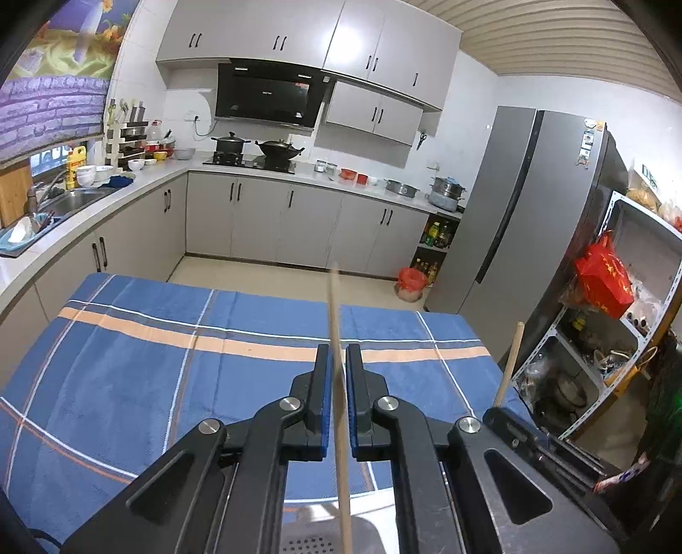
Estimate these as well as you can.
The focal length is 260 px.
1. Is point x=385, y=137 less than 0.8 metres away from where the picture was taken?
No.
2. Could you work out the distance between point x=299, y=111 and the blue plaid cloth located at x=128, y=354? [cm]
216.3 centimetres.
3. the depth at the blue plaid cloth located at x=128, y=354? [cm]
25.3 centimetres.
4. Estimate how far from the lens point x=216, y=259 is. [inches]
77.4 inches.
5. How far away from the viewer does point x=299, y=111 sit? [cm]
179.6 centimetres.
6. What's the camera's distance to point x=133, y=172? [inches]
44.1 inches.
